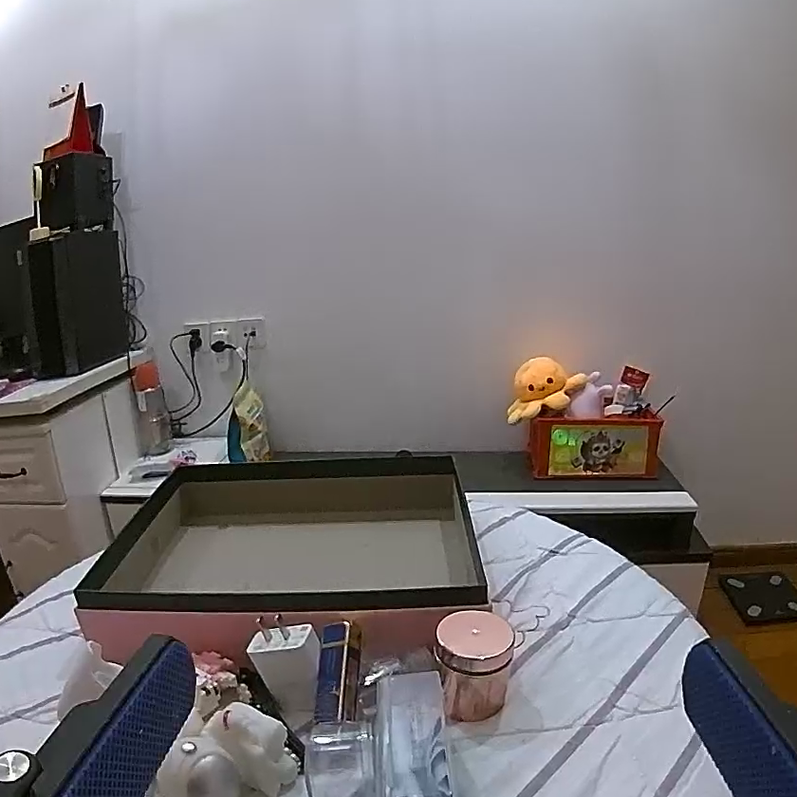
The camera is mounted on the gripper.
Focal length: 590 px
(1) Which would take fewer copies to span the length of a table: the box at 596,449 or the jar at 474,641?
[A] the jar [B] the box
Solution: B
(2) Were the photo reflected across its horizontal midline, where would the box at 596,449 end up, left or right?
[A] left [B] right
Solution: B
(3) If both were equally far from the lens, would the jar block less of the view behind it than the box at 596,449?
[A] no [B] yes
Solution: B
